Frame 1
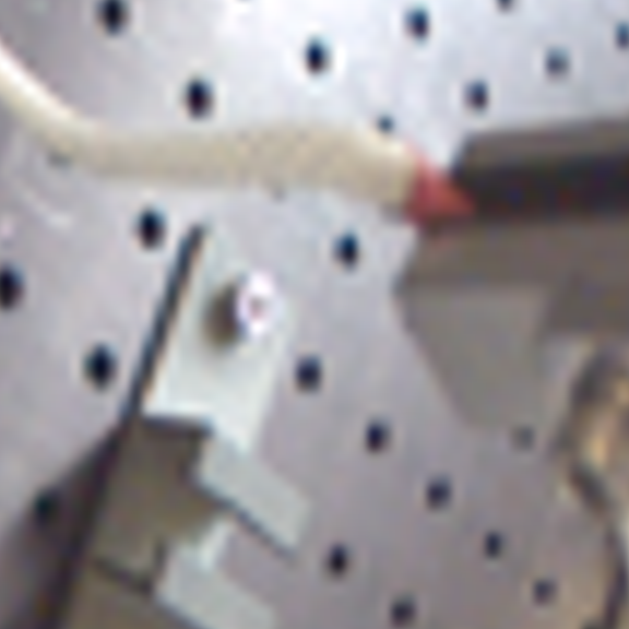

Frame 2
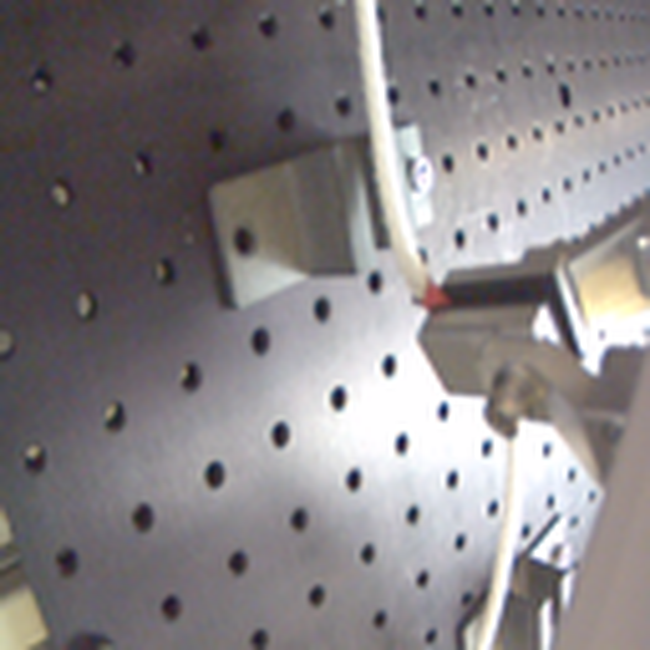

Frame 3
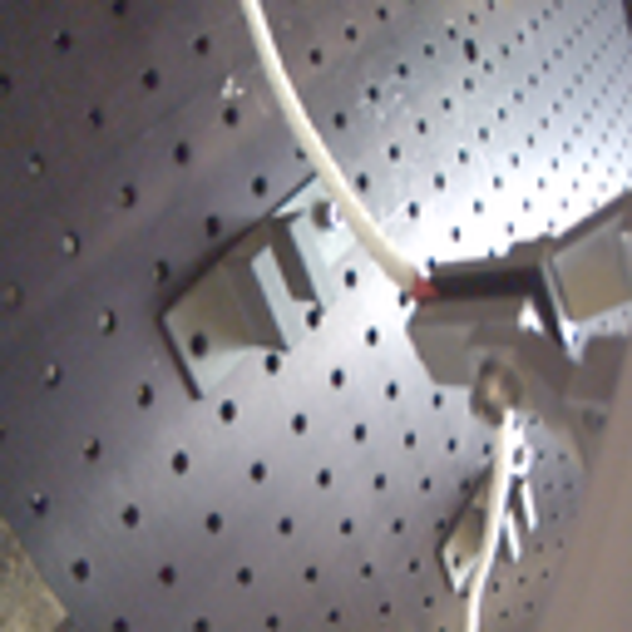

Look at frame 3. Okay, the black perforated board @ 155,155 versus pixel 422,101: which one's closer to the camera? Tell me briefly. I'd say the black perforated board @ 155,155.
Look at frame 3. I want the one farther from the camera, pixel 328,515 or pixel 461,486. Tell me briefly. Pixel 461,486 is the more distant one.
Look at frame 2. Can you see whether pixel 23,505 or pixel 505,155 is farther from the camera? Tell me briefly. Pixel 505,155 lies farther out.
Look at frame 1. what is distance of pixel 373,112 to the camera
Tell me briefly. Its depth is about 30.2 cm.
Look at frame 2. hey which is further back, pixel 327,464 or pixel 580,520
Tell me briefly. My answer is pixel 580,520.
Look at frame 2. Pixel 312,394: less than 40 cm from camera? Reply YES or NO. YES
